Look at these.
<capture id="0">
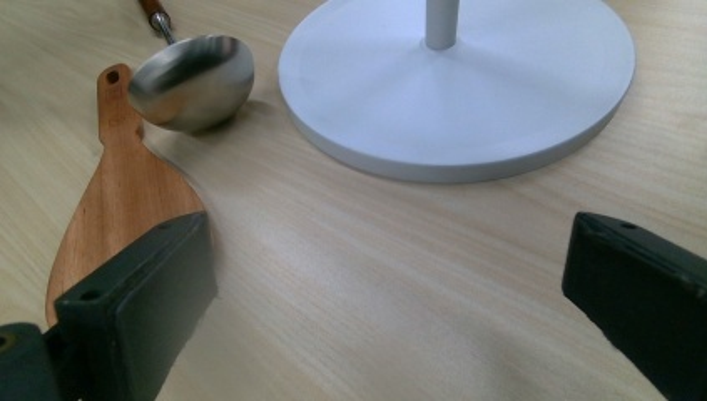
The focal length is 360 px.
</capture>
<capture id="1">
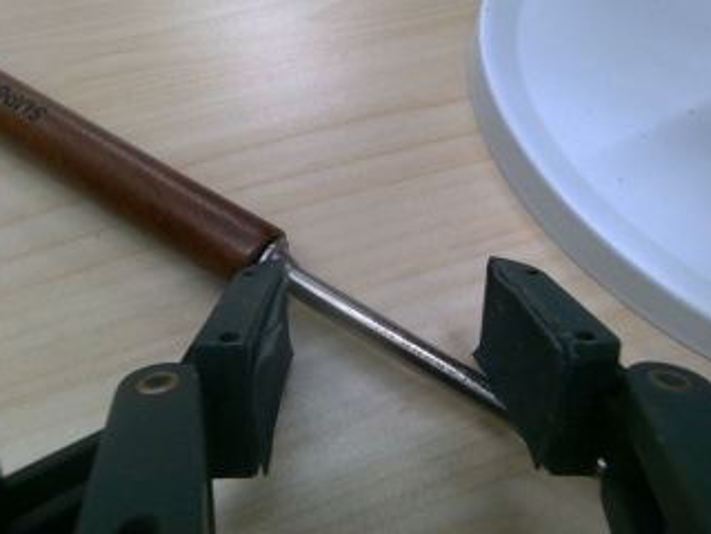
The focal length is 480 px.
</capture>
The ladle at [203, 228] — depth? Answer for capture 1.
about 0.101 metres
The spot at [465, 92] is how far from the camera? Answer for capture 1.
about 0.155 metres
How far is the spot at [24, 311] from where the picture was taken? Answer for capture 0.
about 0.166 metres
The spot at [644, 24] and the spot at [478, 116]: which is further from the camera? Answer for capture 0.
the spot at [644, 24]
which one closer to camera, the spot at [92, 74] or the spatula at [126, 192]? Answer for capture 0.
the spatula at [126, 192]
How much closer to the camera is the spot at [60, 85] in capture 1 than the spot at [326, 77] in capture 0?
0.076 metres
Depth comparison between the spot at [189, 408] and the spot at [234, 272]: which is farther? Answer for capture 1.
the spot at [234, 272]
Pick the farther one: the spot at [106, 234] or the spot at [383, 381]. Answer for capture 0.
the spot at [106, 234]
